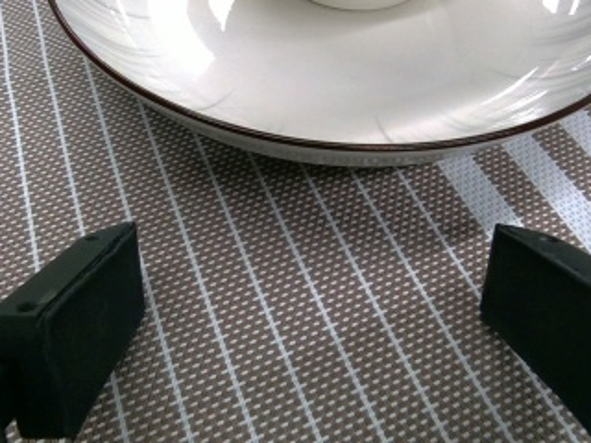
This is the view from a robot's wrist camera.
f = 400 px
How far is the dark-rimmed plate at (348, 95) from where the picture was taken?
0.123 m

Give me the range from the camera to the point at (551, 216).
0.114 m

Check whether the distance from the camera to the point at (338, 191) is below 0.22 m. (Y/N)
Y

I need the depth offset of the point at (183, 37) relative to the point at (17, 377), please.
0.071 m

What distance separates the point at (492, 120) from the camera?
0.113 m

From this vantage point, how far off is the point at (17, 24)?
0.141 m

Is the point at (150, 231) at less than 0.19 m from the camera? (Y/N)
Y

